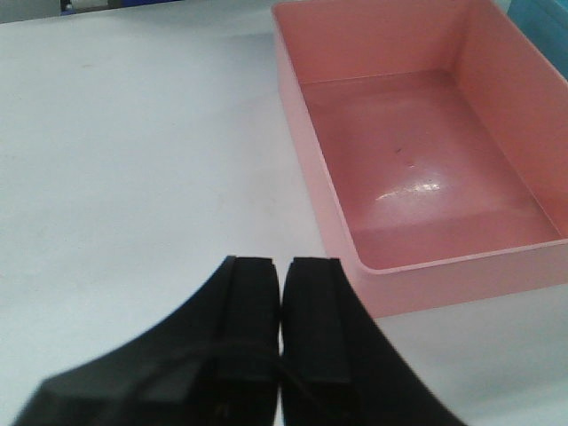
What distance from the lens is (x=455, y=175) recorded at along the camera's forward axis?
441mm

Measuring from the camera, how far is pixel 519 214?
0.411 m

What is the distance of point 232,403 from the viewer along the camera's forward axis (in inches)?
2.81

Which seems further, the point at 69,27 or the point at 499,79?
the point at 69,27

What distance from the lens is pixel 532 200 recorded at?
1.389 ft

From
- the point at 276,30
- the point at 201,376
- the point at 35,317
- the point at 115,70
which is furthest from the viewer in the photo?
the point at 115,70

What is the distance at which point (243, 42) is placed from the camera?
1.880 ft

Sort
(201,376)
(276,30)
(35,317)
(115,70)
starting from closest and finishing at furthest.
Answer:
(201,376) < (35,317) < (276,30) < (115,70)

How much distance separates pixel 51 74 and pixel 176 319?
1.684 feet

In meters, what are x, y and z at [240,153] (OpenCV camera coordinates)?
(-0.034, -0.042, 0.449)

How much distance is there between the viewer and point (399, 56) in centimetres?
51.3

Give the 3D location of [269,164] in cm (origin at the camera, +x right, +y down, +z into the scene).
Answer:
(-0.4, -2.9, 44.1)

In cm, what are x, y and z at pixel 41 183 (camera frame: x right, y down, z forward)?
(-21.7, -1.0, 41.4)

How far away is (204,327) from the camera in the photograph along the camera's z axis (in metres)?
0.081

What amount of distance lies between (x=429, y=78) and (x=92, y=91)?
39.2 cm

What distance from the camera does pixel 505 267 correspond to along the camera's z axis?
29.3 cm

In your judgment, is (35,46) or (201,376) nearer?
(201,376)

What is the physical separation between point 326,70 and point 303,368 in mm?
473

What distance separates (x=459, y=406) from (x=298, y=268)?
273 millimetres

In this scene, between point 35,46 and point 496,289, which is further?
point 35,46

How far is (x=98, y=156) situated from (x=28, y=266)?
0.409 ft

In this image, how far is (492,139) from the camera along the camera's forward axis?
1.544ft

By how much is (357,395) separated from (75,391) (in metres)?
0.040
